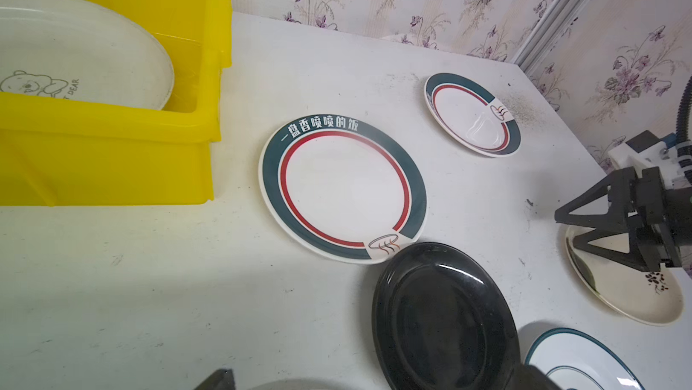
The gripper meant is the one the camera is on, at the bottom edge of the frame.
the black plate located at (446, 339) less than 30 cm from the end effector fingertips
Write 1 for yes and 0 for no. 1
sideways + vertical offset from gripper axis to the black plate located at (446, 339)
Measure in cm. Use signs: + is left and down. (-6.7, 12.3)
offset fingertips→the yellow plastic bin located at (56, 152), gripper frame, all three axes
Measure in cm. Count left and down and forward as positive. (18.9, -4.4, 11.1)
